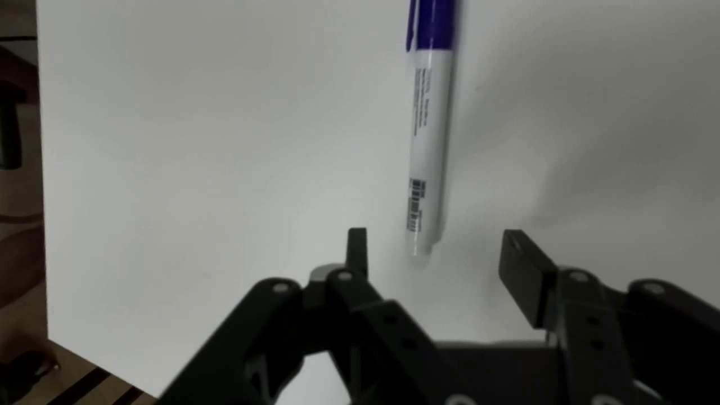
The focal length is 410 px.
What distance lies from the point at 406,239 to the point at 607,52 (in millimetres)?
120

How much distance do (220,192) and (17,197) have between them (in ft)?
5.352

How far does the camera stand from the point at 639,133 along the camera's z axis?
17.1 cm

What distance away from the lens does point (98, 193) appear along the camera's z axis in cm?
27.2

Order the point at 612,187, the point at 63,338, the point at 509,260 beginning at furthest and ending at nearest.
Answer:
the point at 63,338 → the point at 612,187 → the point at 509,260

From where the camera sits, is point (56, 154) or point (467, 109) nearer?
point (467, 109)

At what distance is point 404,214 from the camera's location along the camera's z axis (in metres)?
0.213

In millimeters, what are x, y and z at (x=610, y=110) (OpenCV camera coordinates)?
(103, -39, 172)

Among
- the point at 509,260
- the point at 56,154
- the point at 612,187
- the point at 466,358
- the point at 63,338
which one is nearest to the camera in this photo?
the point at 466,358

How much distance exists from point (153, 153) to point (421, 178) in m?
0.163

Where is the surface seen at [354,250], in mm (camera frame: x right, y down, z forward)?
(-3, 16, 144)

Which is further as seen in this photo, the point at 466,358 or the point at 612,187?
the point at 612,187

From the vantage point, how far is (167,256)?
0.270 metres

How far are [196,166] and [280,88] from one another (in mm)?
73

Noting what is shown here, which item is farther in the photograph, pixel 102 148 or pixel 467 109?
pixel 102 148

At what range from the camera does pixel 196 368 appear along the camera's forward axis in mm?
87

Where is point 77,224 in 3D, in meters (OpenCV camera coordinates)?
(-0.197, 0.013, 0.286)

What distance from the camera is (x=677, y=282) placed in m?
0.184

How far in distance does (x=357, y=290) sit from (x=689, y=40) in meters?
0.158

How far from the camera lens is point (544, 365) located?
90 mm

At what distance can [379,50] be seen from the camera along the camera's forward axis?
192mm

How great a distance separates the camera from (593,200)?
0.184 m

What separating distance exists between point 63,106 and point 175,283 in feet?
0.430
